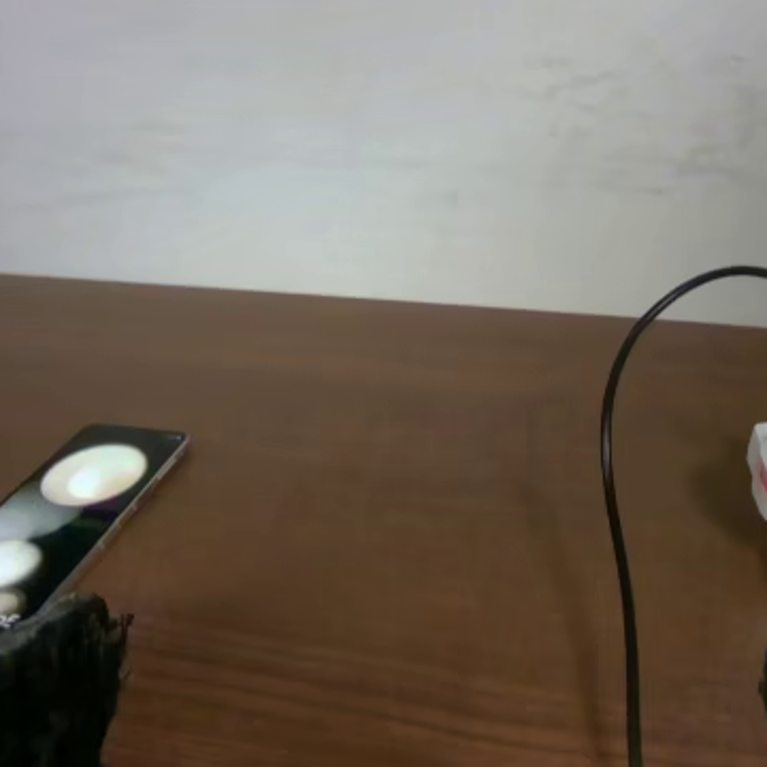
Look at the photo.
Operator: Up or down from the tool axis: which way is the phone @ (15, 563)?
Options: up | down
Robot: down
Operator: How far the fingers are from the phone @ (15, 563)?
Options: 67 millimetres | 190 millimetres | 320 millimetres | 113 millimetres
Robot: 320 millimetres
